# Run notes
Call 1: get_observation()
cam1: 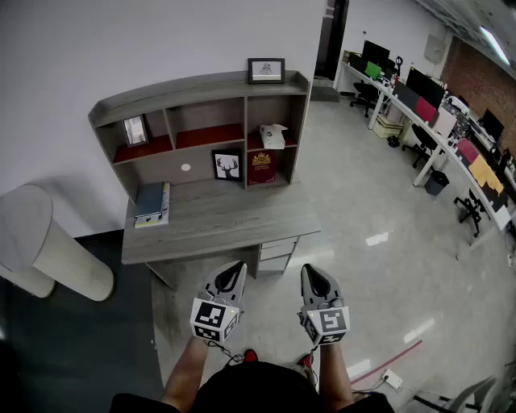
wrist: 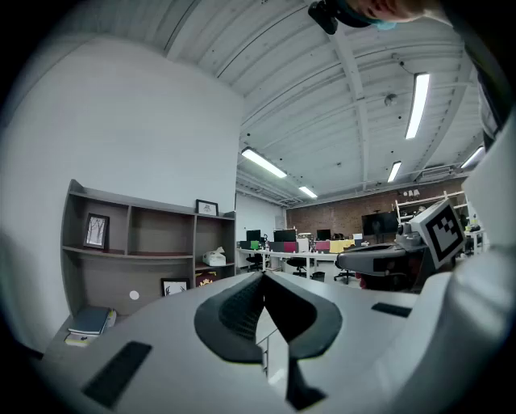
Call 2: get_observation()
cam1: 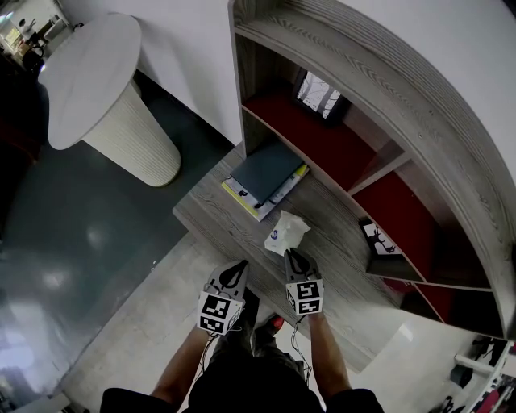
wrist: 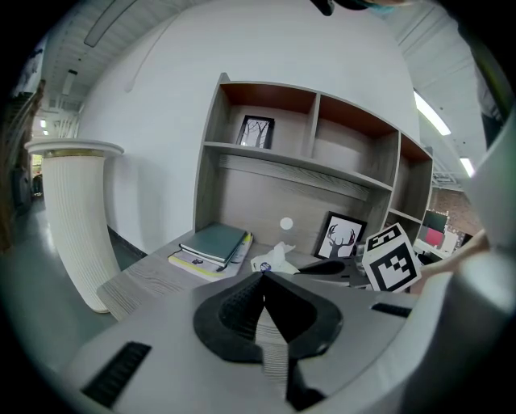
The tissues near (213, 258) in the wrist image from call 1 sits 0.6 metres from the camera.
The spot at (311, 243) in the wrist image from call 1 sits 2.4 metres from the camera.
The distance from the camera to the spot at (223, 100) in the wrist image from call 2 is 0.3 metres.
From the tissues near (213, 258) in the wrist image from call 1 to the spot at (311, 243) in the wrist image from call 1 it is 2.3 metres.
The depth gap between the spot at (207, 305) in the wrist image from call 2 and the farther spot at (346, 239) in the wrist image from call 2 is 0.4 metres.
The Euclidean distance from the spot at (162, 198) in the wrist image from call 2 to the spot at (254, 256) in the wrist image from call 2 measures 0.6 metres.
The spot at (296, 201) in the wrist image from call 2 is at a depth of 0.4 metres.
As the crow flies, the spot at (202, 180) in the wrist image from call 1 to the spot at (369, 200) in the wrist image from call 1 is 5.5 metres.
